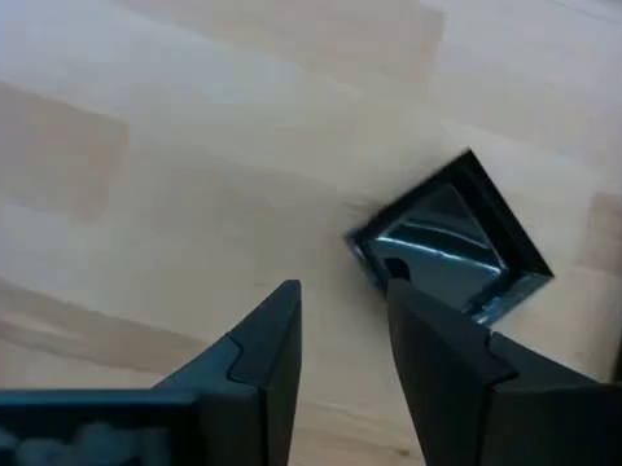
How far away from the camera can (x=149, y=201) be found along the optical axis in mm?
170

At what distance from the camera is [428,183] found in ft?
0.56

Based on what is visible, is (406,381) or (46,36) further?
(46,36)

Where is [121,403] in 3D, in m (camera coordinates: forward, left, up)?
(0.035, 0.016, -0.014)

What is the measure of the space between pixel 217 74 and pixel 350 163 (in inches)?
2.61

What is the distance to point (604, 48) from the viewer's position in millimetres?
186

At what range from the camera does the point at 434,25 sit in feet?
0.59

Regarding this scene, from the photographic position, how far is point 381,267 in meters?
0.17

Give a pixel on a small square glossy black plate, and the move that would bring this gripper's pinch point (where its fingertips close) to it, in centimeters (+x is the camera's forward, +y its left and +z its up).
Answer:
(452, 246), offset (6.1, -4.6, 1.2)

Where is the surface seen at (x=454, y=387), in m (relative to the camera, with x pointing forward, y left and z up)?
(0.070, -0.024, -0.026)

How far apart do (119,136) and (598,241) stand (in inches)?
8.20

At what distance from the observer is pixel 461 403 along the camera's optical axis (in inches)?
2.62

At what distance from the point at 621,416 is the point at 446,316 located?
45 mm

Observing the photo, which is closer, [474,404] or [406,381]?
[474,404]

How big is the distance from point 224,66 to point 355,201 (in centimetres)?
7.8

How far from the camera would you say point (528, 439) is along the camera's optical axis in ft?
0.17

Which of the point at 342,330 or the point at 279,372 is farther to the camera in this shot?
the point at 342,330

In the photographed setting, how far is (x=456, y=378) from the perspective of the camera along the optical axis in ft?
0.22
